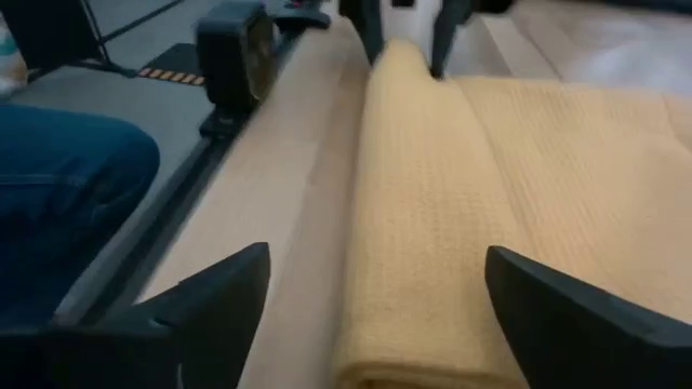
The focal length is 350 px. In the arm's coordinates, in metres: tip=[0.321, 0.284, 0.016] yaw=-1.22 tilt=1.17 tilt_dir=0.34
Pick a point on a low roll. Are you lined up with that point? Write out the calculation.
Low roll: pixel (416, 205)
Spot straight below the gripper: (376, 277)
Error right in the image ≈ 0.019 m
Error up in the image ≈ 0.035 m
Image right, in the arm's axes = (cos(yaw), sin(yaw)) = (cos(-1.22), sin(-1.22)) = (0.344, -0.939)
Image up, in the arm's axes = (-sin(yaw), cos(yaw)) = (0.939, 0.344)
Move = error right * image right + error up * image up = 0.019 * (0.344, -0.939) + 0.035 * (0.939, 0.344) = (0.039, -0.006) m
Target = tip + move = (0.321, 0.284) + (0.039, -0.006) = (0.360, 0.278) m
Distance to move = sqrt(0.039^2 + (-0.006)^2) = 0.039 m
Lined up (within 0.02 m)? 0.039 >= 0.02, so no
